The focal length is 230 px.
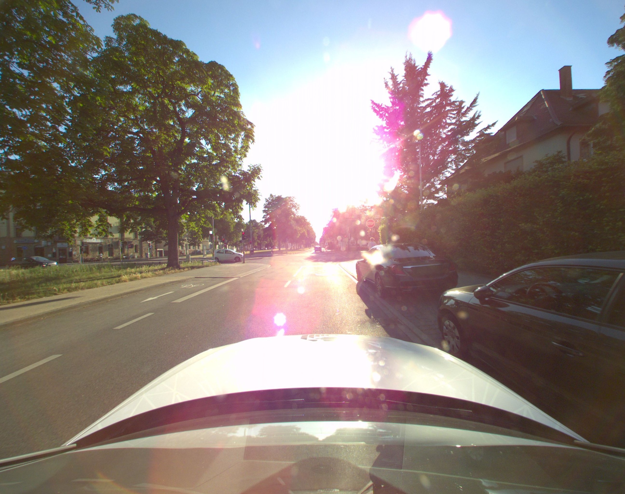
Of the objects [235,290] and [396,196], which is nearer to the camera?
[235,290]

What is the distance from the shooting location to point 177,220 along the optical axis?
14.7 metres

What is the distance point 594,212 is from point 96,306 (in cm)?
1163

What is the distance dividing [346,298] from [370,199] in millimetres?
14575

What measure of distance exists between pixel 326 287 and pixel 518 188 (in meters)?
6.47

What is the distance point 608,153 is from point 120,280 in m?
15.7

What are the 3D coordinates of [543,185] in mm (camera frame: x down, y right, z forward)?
(-1530, 5885, 6068)

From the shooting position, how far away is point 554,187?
5796 millimetres

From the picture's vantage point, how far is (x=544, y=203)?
6.05 metres

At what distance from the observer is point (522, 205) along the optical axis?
6575 millimetres

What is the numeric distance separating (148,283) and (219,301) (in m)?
4.63

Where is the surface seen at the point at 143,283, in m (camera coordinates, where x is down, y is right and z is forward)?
(1.42, -6.57, 8.85)

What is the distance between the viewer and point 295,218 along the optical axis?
63.9 meters

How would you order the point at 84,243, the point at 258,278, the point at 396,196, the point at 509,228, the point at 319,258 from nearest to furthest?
1. the point at 509,228
2. the point at 258,278
3. the point at 396,196
4. the point at 319,258
5. the point at 84,243

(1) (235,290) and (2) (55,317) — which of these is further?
(1) (235,290)

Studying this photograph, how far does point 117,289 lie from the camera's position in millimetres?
7777

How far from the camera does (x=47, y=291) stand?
7282 millimetres

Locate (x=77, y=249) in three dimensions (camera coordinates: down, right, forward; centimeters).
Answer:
(71, -4664, 4558)

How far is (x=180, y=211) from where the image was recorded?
14.9 m

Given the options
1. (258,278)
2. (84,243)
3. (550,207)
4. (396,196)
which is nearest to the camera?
(550,207)

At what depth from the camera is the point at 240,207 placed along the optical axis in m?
17.2

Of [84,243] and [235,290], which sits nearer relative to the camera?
[235,290]

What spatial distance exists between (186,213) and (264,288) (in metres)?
10.2
